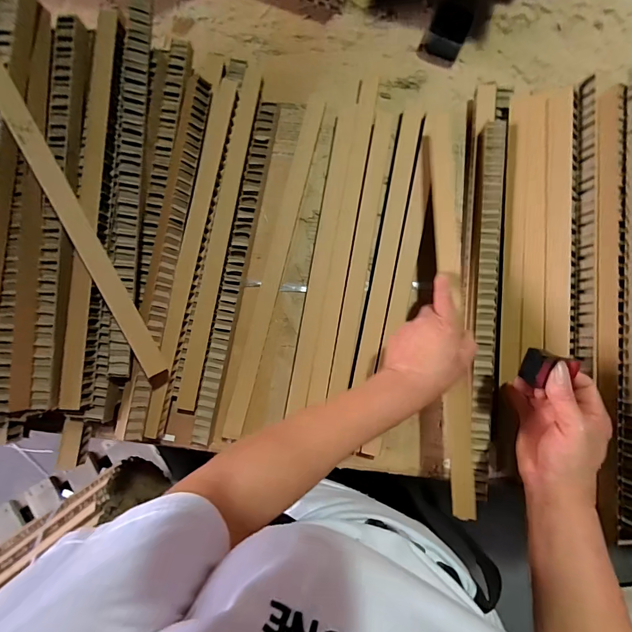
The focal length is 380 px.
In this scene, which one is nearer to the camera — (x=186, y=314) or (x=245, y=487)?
(x=245, y=487)

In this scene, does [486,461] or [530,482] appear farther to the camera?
[486,461]

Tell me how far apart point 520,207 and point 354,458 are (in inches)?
15.64

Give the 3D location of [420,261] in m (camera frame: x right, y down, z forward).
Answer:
(0.148, -0.077, 0.533)

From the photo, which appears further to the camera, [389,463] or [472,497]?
[389,463]

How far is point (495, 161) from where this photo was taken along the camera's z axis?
0.491 meters

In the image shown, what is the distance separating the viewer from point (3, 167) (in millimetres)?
436

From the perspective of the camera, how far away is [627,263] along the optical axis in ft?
1.315

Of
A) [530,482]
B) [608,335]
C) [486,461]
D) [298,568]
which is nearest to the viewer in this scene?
[298,568]

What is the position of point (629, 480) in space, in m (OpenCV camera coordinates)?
(0.315, 0.166, 0.379)

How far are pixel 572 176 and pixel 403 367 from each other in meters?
0.318

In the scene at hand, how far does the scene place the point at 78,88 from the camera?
1.633 feet

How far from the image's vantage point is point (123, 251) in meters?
0.464

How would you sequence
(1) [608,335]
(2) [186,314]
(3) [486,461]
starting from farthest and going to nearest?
(2) [186,314], (3) [486,461], (1) [608,335]

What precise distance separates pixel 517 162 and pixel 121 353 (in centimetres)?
56.3

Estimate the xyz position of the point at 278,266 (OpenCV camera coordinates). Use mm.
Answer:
(-54, -71, 533)

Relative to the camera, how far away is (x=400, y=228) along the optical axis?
20.73 inches

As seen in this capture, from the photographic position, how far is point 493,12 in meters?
0.569

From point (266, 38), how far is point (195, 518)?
65.5cm

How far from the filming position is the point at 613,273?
408 millimetres

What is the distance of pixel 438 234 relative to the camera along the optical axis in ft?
1.566

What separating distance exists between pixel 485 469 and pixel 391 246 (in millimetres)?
311

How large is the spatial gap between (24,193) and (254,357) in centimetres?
34.3
